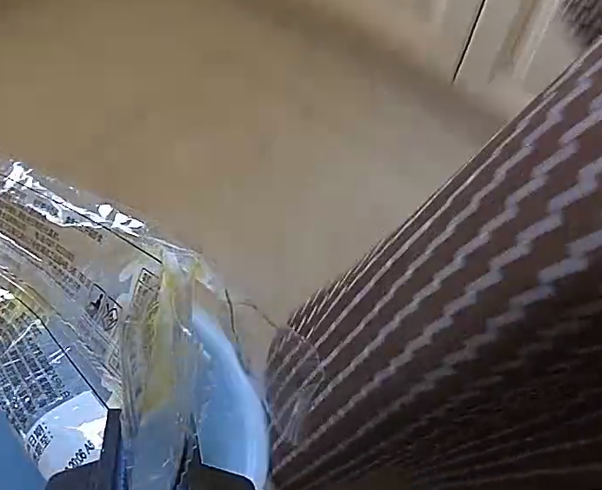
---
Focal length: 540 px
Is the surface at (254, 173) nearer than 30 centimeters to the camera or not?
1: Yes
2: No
2
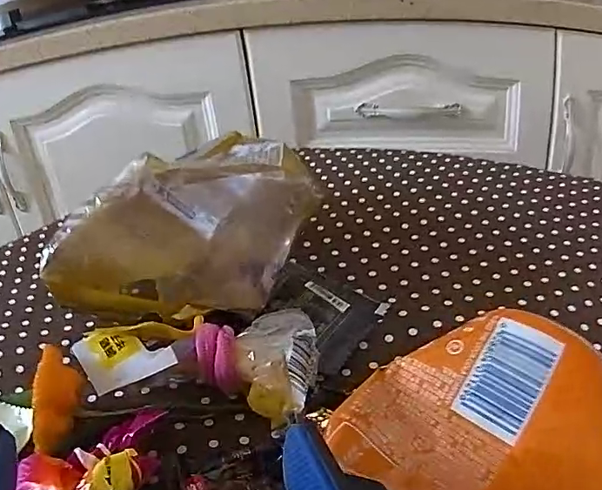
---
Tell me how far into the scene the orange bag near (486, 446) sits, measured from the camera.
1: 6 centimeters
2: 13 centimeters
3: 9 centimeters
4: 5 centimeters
2
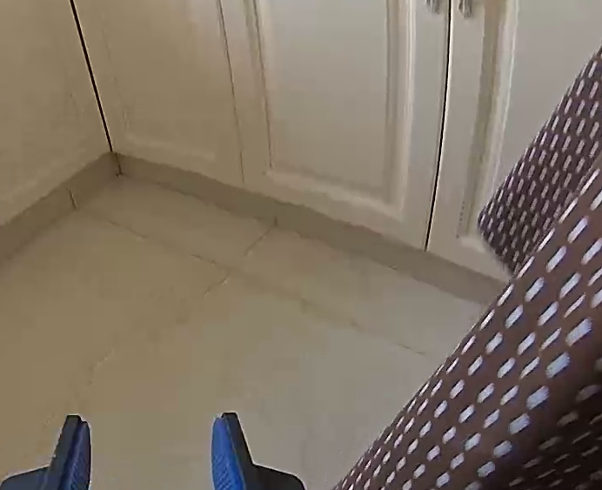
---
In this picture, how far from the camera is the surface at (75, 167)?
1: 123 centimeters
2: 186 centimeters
1
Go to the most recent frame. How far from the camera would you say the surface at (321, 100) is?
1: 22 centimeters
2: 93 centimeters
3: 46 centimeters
2
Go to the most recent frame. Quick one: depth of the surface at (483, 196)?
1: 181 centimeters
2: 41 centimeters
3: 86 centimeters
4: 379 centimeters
3
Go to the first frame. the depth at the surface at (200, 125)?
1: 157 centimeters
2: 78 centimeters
2
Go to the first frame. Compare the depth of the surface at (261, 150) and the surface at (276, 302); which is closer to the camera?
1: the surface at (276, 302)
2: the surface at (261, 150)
1
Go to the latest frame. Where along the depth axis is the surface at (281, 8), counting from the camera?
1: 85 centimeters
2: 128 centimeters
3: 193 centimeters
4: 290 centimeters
1
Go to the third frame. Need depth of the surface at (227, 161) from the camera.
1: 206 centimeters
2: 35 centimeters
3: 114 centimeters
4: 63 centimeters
3
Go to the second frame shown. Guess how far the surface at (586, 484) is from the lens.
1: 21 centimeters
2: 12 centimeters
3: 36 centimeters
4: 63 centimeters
2
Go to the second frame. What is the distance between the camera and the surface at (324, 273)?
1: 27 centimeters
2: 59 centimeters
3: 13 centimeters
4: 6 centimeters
1
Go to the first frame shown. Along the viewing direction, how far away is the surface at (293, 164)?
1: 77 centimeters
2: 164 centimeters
1
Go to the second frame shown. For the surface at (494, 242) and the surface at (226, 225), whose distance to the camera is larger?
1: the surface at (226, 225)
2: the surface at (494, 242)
2
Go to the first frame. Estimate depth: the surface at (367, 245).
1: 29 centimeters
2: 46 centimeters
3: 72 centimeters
3
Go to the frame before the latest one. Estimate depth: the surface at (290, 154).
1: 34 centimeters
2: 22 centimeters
2
